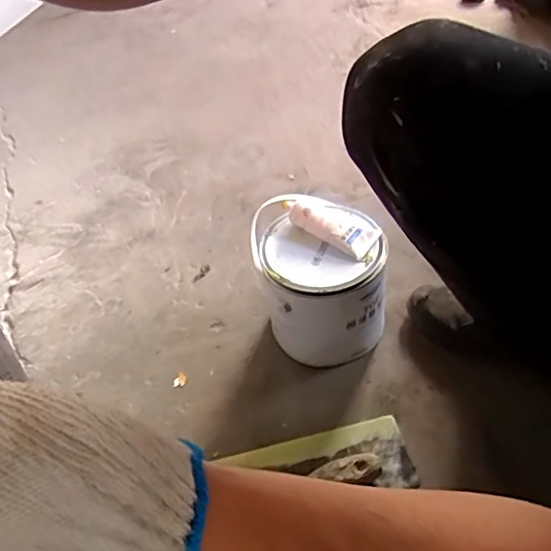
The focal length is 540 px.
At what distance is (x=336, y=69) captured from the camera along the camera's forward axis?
1324 mm

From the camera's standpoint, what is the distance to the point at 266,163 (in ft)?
3.532

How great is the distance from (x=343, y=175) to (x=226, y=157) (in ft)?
0.762

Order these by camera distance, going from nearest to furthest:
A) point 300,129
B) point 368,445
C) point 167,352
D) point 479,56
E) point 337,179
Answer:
point 479,56
point 368,445
point 167,352
point 337,179
point 300,129

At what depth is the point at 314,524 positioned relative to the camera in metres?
0.165

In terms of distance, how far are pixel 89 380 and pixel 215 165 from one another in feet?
1.598

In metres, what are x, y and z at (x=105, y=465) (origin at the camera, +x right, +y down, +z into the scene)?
(-0.040, 0.045, 0.128)

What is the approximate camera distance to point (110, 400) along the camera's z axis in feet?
2.390

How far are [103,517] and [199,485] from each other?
0.031 metres

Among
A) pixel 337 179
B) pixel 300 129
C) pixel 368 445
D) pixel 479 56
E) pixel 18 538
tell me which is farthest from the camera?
pixel 300 129

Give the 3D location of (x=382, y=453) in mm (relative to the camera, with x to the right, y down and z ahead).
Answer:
(125, 210, 637)

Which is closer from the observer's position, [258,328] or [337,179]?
[258,328]

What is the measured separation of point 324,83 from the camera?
1.291 metres

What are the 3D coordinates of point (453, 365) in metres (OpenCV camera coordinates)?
(0.226, 0.114, 0.687)

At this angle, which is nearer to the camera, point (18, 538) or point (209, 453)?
point (18, 538)

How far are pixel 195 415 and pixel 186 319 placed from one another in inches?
6.47

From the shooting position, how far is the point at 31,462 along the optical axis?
0.377ft

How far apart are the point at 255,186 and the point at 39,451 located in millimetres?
926

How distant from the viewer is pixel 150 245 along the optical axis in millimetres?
917

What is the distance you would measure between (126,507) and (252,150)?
1.013 metres

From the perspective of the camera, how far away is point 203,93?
3.810ft

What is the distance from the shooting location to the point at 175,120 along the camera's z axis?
112.4 centimetres
